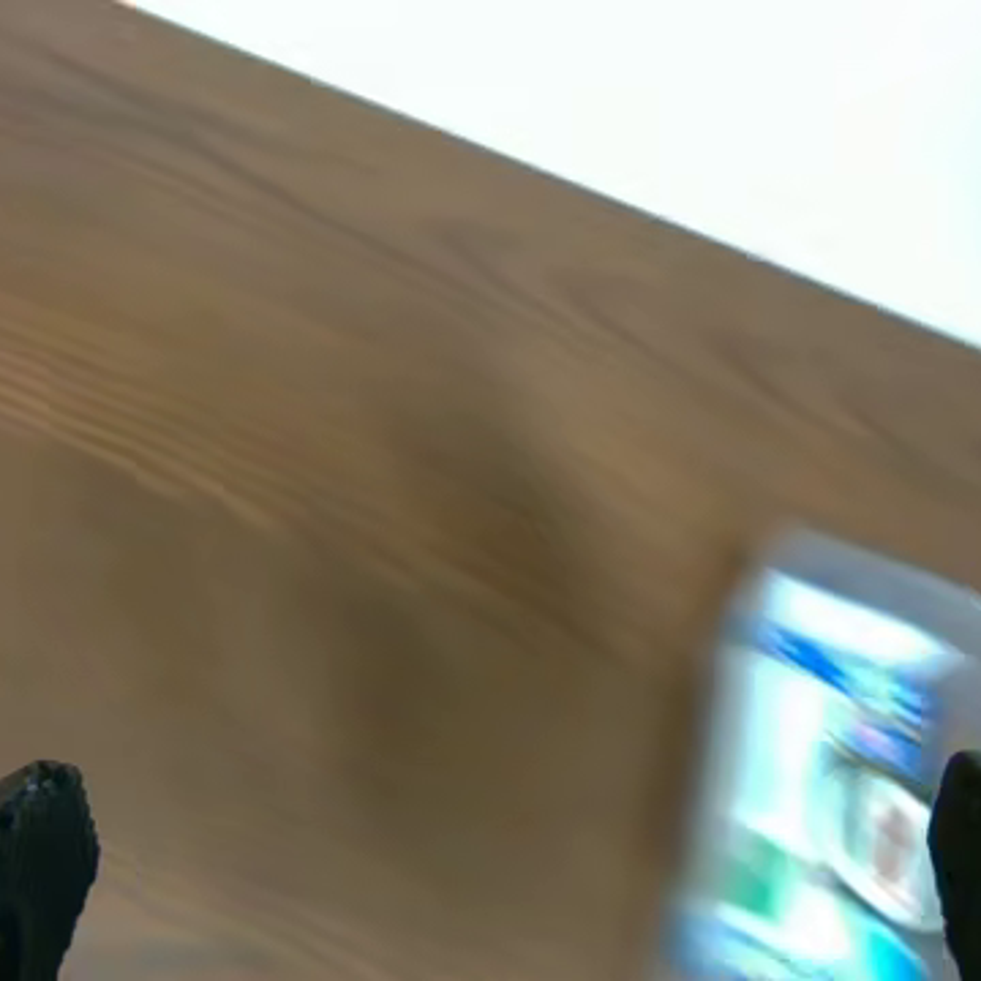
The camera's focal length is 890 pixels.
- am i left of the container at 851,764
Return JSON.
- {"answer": true}
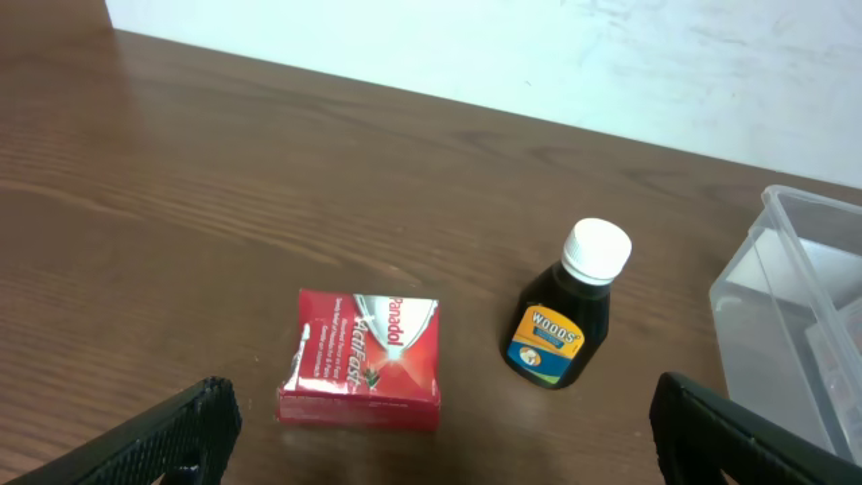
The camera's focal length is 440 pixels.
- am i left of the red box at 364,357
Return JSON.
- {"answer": false}
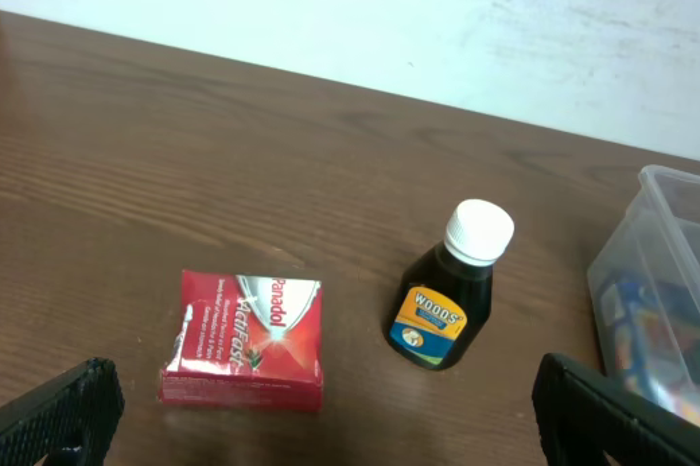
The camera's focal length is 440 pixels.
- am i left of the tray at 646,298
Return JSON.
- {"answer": true}
